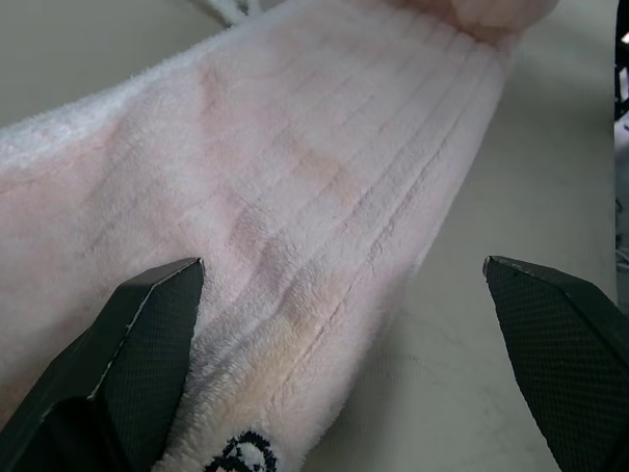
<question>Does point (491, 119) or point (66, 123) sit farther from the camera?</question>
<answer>point (491, 119)</answer>
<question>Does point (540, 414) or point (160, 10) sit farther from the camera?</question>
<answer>point (160, 10)</answer>
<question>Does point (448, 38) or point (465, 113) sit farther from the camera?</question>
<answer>point (448, 38)</answer>
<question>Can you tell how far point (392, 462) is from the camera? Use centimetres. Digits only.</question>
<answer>9.6</answer>
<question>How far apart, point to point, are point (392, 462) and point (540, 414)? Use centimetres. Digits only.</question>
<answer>3.7</answer>
